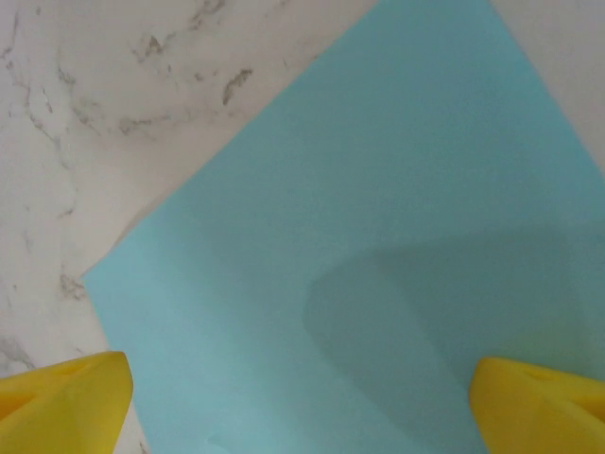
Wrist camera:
Prompt: Where along the depth axis is the spot at pixel (516, 377), counting from the camera?
A) 7.7cm
B) 2.2cm
C) 4.1cm
Response: A

Prompt: Where along the depth axis is the spot at pixel (591, 130), counting from the camera?
A) 12.1cm
B) 7.4cm
Response: B

Prompt: Where along the depth axis is the spot at pixel (351, 323), counting from the camera?
A) 7.5cm
B) 10.8cm
Response: B

Prompt: Where along the depth axis is the spot at pixel (443, 302), counting from the camera?
A) 9.4cm
B) 18.9cm
Response: A

Prompt: Where along the depth axis is the spot at pixel (470, 25), counting from the camera?
A) 8.3cm
B) 4.9cm
Response: A

Prompt: Where along the depth axis is the spot at pixel (82, 50), counting from the camera?
A) 8.2cm
B) 15.8cm
Response: B

Prompt: Next, the distance between the spot at pixel (443, 302) and the spot at pixel (82, 50).
A) 36.2cm
B) 17.3cm
Response: B

Prompt: Could you check if the spot at pixel (499, 367) is closer to the camera than 20cm?
A) No
B) Yes
Response: B

